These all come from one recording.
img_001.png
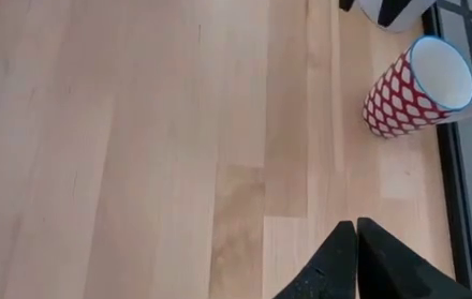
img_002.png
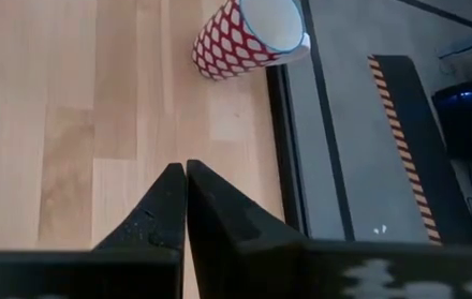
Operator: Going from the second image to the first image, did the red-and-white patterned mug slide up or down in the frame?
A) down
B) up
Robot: A
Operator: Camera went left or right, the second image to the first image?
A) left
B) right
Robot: A
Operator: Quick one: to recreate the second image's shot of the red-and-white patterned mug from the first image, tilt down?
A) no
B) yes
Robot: B
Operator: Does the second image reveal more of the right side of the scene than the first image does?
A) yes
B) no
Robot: A
